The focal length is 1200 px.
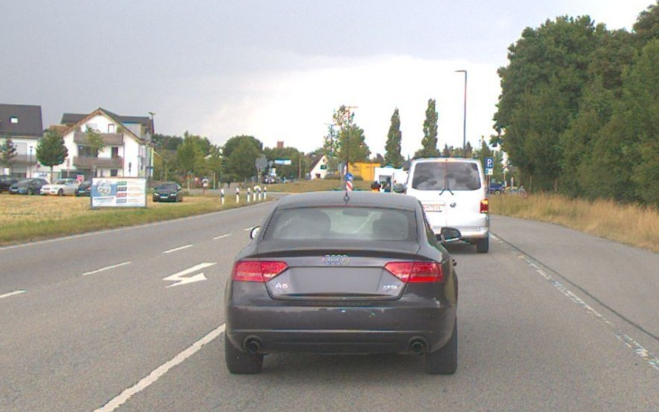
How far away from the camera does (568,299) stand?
15.5 meters

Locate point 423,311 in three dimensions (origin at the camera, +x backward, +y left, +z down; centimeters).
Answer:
(-853, -67, 72)

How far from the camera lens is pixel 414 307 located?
857cm

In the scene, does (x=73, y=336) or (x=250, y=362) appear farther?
(x=73, y=336)

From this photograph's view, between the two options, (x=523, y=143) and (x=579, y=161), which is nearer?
(x=579, y=161)

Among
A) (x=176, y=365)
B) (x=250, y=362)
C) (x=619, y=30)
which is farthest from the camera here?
(x=619, y=30)

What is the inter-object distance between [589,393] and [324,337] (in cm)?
198

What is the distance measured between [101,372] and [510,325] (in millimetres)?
4745

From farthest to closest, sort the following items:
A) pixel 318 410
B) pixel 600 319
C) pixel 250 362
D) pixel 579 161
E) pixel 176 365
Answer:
pixel 579 161 > pixel 600 319 > pixel 176 365 > pixel 250 362 > pixel 318 410

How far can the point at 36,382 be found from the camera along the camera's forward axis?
9434 mm

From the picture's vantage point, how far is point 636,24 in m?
73.9

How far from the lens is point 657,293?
54.5ft

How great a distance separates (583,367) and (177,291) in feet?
27.2

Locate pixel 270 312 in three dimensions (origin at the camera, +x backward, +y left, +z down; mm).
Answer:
(-8626, 411, 720)

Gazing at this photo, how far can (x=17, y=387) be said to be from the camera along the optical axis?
9.22 metres

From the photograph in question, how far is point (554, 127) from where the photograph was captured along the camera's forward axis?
72638mm

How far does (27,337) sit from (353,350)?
468 cm

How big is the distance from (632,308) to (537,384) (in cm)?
594

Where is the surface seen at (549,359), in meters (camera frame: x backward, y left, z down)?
(-10.33, -1.91, 1.27)

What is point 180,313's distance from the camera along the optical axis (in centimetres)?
1426

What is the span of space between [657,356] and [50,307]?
778cm

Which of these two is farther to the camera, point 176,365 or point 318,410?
point 176,365

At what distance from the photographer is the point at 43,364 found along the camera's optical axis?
10419 mm
